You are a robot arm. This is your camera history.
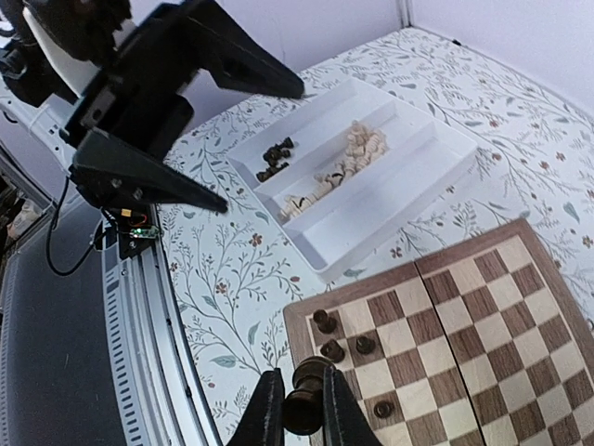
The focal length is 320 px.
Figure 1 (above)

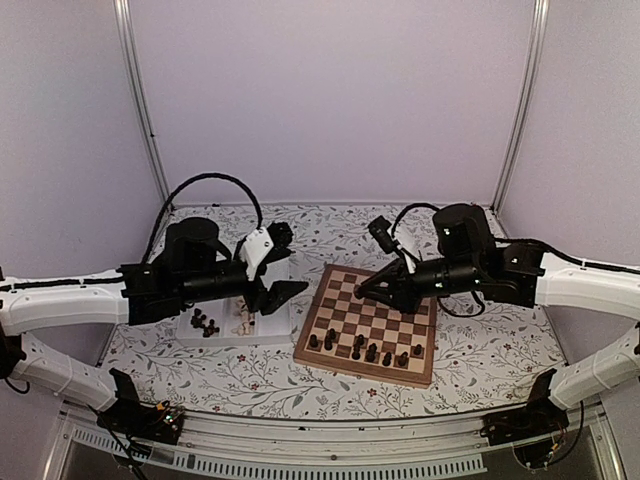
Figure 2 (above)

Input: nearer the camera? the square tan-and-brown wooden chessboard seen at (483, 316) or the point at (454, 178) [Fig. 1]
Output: square tan-and-brown wooden chessboard seen at (483, 316)
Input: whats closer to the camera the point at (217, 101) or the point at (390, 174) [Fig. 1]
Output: point at (390, 174)
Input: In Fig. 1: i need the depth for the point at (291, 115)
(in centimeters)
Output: 49.6
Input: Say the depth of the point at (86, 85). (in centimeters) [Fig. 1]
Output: 13.5
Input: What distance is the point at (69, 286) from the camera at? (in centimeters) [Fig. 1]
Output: 46.7
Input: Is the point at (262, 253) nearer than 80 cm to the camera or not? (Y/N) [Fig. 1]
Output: Y
